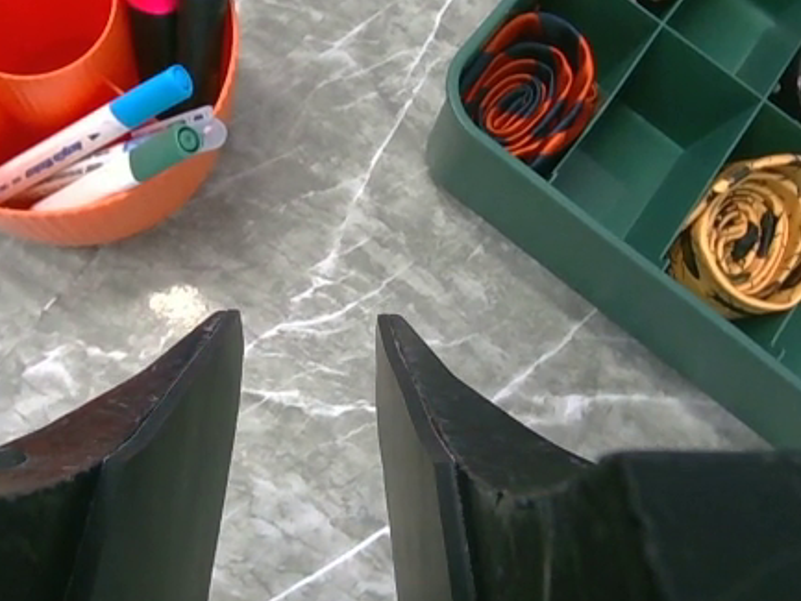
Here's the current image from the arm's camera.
[request] Along the direction of approach, how far does the organiser at [30, 4] lie ahead of the tips?
[A] 10 centimeters [B] 17 centimeters
[reply] B
[request] By how much, and which way, is the organiser at [30, 4] off to the side of the gripper?
[A] left: 11 centimeters [B] right: 11 centimeters
[reply] A
